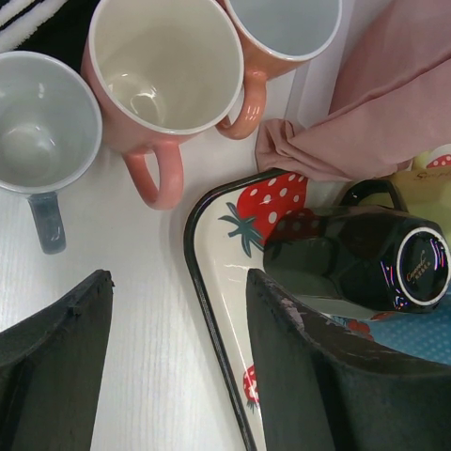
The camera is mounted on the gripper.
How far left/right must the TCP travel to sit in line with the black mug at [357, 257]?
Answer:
Probably 108 millimeters to the right.
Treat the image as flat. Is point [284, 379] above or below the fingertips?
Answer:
Point [284, 379] appears below the fingertips in the image.
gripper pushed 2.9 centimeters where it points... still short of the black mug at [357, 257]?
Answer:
yes
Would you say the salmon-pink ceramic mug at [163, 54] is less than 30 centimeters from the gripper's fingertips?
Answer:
yes
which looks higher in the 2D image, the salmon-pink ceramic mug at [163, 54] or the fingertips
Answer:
The salmon-pink ceramic mug at [163, 54] is higher in the 2D image.
